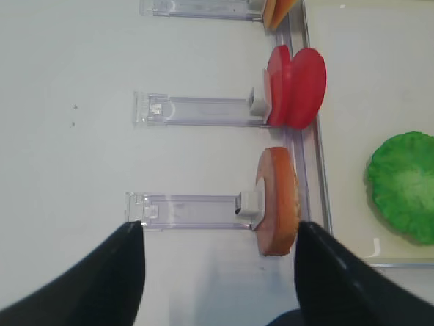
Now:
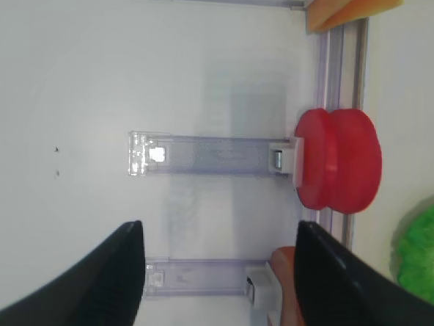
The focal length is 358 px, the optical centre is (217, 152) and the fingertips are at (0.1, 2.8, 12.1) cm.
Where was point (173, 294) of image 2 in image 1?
[167, 228]
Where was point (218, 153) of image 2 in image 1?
[204, 110]
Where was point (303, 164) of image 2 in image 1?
[270, 90]
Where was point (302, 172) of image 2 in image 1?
[270, 97]
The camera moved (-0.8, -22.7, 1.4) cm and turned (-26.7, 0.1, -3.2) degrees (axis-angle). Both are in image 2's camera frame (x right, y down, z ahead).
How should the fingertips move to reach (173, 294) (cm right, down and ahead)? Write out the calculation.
Match in image 1: (167, 228)
Lens distortion: small
With the camera's turn undone = (167, 228) rotated by (26.7, -0.1, 3.2) degrees = (166, 55)
Parallax in y = 55 - 294 = -239 px
Pixels from centre = 55 - 152 = -97 px
Depth = (focal length * move down - pixels from centre * move ahead) / parallax = (358 * (-22.7) - (-97) * 1.4) / (-239) = (-8126.6 - (-135.8)) / (-239) = -7990.8 / (-239) = 33.4 cm
Right of the camera = (x - centre x) * depth / focal length = (173 - 217) * 33.4 / 358 = -4.1 cm
Down from the camera = (y - centre y) * depth / focal length = (294 - 152) * 33.4 / 358 = 13.2 cm
Offset = (right, down, depth) - fingertips = (-4.1, 13.2, 33.4) - (0.1, 2.8, 12.1) = (-4.2, 10.4, 21.3) cm
Between the fingers? no
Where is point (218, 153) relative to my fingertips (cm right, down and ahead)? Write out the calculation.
Match in image 1: (204, 110)
Lens distortion: small
With the camera's turn undone = (204, 110) rotated by (26.7, -0.1, 3.2) degrees = (209, -85)
Parallax in y = -85 - 153 = -238 px
Pixels from centre = -85 - 152 = -237 px
Depth = (focal length * move down - pixels from centre * move ahead) / parallax = (358 * (-22.7) - (-237) * 1.4) / (-238) = (-8126.6 - (-331.8)) / (-238) = -7794.8 / (-238) = 32.8 cm
Right of the camera = (x - centre x) * depth / focal length = (218 - 217) * 32.8 / 358 = 0.1 cm
Down from the camera = (y - centre y) * depth / focal length = (153 - 152) * 32.8 / 358 = 0.1 cm
Offset = (right, down, depth) - fingertips = (0.1, 0.1, 32.8) - (0.1, 2.8, 12.1) = (0.0, -2.7, 20.7) cm
Between the fingers? no
